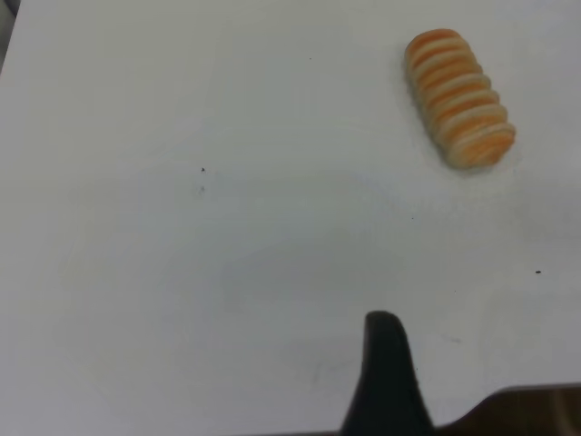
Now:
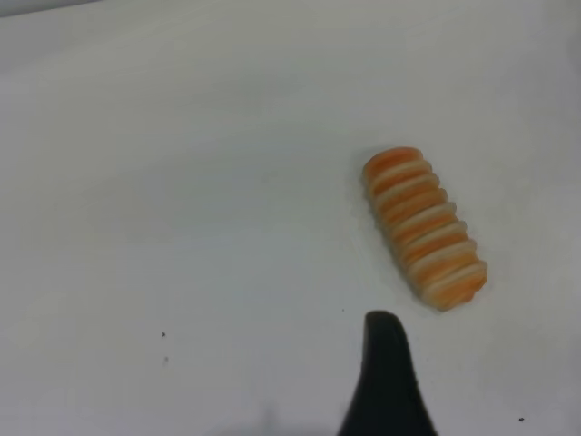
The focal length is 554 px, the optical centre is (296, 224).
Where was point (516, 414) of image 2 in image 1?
[537, 266]
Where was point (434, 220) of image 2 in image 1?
[467, 85]
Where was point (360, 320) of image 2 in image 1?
[388, 177]
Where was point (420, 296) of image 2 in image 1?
[447, 157]
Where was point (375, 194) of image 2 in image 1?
[414, 68]
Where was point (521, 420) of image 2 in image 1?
[538, 272]
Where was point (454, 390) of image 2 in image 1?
[473, 241]
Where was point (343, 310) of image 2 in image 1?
[372, 168]
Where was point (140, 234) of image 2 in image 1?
[192, 92]
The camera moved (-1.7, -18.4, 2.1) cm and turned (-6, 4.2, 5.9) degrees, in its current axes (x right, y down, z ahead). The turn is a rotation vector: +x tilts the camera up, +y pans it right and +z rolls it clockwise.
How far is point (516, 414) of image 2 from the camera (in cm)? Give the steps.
In image 1: (537, 266)
Lens distortion: small
Without the rotation = (537, 266) rotated by (6, -4.2, -5.9) degrees = (490, 185)
Disparity in y = 185 − 414 = -229 px
Pixels from centre = 185 − 224 = -39 px
Depth = (focal length × move down − pixels from centre × move ahead) ÷ disparity = (554 × (-18.4) − (-39) × 2.1) ÷ (-229) = (-10193.6 − (-81.9)) ÷ (-229) = -10111.7 ÷ (-229) = 44.2 cm
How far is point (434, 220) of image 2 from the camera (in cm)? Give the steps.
In image 1: (467, 85)
Lens distortion: small
Without the rotation = (467, 85) rotated by (6, -4.2, -5.9) degrees = (410, 10)
Disparity in y = 10 − 220 = -210 px
Pixels from centre = 10 − 224 = -214 px
Depth = (focal length × move down − pixels from centre × move ahead) ÷ disparity = (554 × (-18.4) − (-214) × 2.1) ÷ (-210) = (-10193.6 − (-449.4)) ÷ (-210) = -9744.2 ÷ (-210) = 46.4 cm
